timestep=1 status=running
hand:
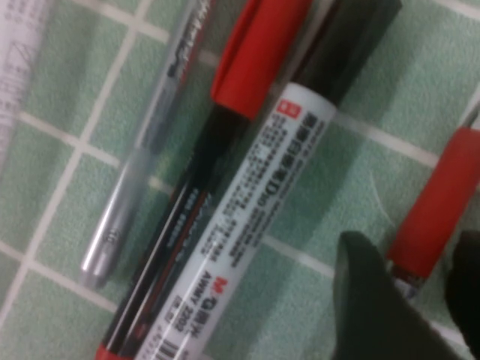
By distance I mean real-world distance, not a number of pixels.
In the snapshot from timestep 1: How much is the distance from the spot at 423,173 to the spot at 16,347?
about 14.0 centimeters
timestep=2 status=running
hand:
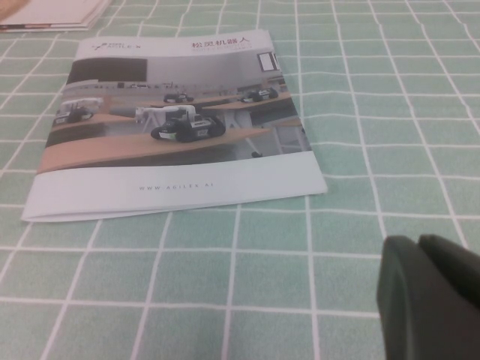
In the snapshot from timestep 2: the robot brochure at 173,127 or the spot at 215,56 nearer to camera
the robot brochure at 173,127
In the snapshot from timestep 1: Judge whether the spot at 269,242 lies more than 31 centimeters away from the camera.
no
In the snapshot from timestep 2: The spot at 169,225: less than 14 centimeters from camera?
no
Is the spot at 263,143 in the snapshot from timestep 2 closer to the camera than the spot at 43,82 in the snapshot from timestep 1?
no
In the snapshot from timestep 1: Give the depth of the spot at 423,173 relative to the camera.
about 13.1 centimeters
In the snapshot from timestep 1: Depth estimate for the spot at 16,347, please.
about 15.1 centimeters
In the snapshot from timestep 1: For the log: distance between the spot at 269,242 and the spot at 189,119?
about 4.6 centimeters
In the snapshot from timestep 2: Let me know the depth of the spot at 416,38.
about 50.0 centimeters
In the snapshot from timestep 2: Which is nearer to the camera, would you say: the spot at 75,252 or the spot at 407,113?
the spot at 75,252
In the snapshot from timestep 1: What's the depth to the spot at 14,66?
about 14.6 centimeters
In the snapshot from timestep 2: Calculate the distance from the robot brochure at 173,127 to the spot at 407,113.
about 19.9 centimeters
